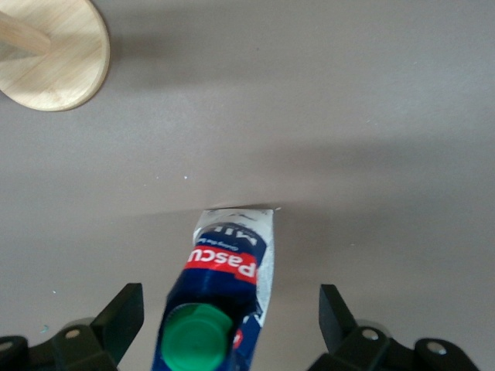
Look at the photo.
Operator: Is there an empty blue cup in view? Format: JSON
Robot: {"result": false}
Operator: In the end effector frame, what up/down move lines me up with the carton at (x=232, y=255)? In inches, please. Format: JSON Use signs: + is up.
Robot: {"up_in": 1.0}
